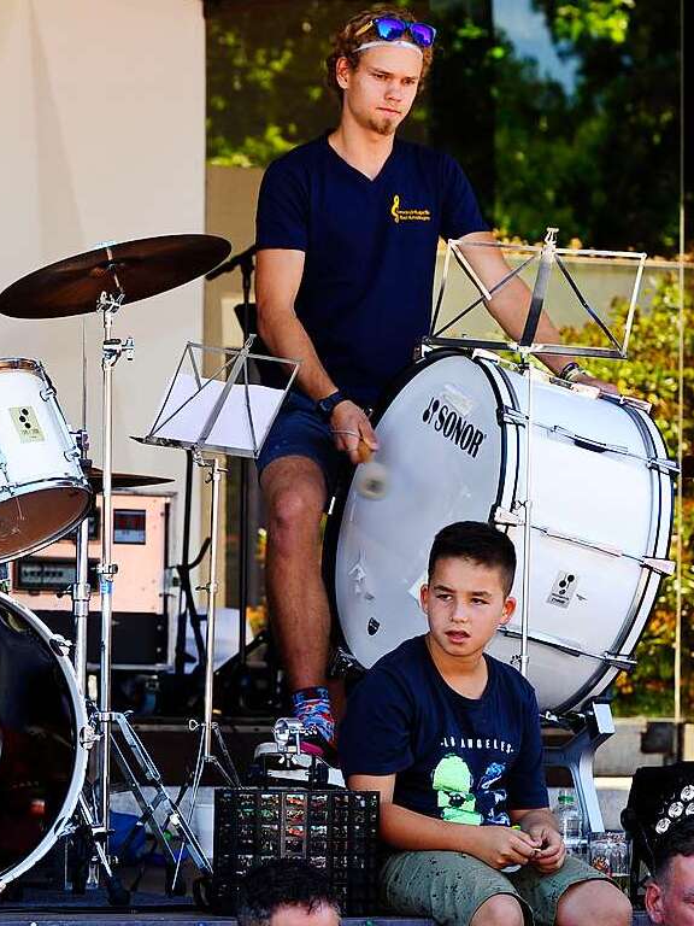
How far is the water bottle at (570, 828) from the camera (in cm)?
900.8
